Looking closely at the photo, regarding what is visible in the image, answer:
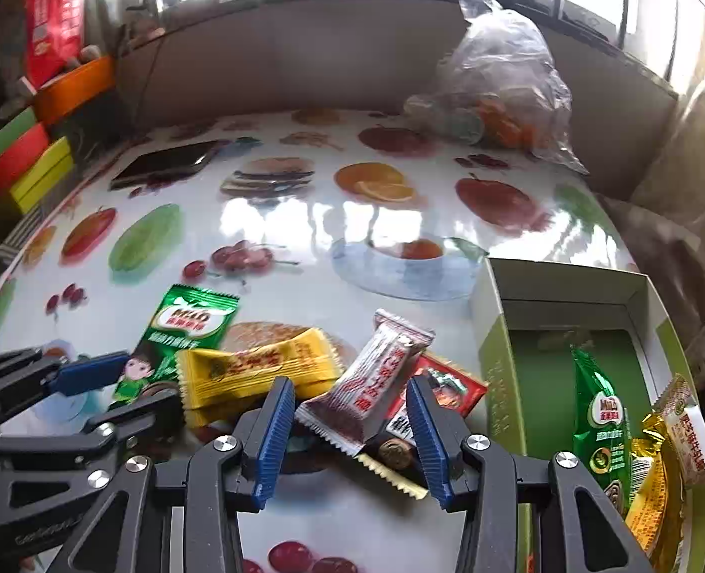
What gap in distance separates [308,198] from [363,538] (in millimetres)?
246

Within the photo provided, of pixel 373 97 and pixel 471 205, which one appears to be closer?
pixel 471 205

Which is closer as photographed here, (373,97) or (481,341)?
(481,341)

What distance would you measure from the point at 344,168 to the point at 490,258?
0.189 meters

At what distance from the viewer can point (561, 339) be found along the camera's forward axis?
0.159 metres

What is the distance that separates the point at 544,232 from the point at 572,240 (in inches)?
1.25

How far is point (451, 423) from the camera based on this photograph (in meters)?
0.084

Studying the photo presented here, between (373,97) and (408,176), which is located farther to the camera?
(373,97)

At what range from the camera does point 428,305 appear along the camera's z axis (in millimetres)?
182

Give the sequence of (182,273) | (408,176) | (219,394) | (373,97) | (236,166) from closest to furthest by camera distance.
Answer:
(219,394), (182,273), (408,176), (236,166), (373,97)

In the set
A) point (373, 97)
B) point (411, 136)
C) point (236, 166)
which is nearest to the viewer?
point (236, 166)

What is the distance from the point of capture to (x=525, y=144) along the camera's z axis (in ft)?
1.045

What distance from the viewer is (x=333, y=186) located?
0.880 ft

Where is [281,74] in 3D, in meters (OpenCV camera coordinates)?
(-0.113, -0.350, 0.410)

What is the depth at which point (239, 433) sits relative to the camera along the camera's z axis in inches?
3.19

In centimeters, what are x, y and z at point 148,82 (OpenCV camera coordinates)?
(-38.3, -39.9, 39.6)

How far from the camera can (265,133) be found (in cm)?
36.6

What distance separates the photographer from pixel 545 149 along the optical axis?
0.281m

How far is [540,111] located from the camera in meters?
0.250

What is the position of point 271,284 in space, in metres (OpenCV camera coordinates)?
(-0.052, -0.002, 0.194)

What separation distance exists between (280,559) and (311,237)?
203 millimetres

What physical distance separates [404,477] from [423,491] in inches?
0.42

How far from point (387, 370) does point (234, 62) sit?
54.0cm
